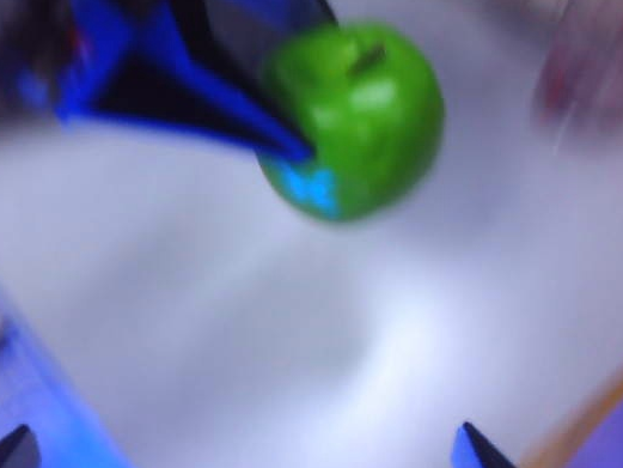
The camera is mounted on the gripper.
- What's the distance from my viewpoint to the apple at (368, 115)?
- 7.9 inches
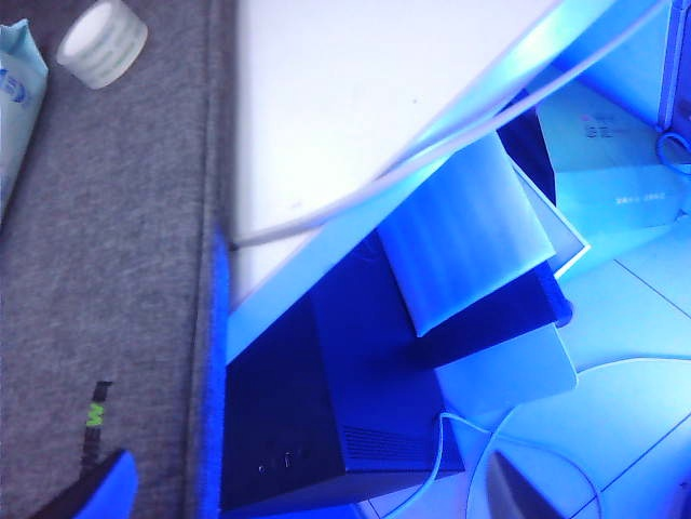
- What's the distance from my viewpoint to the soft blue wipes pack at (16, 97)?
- 10.9 inches
